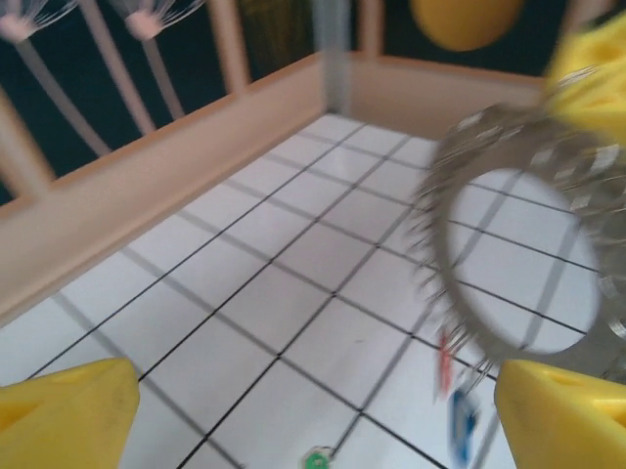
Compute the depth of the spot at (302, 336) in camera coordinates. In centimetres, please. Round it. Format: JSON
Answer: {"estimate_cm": 42}
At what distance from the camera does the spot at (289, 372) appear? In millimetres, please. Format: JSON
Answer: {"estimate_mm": 386}
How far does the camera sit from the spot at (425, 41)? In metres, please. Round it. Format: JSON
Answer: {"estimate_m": 0.69}
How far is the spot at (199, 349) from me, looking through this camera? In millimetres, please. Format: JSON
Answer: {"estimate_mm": 415}
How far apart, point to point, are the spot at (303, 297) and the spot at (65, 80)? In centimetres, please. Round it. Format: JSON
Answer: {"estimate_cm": 38}
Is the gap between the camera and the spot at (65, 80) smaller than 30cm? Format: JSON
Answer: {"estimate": false}
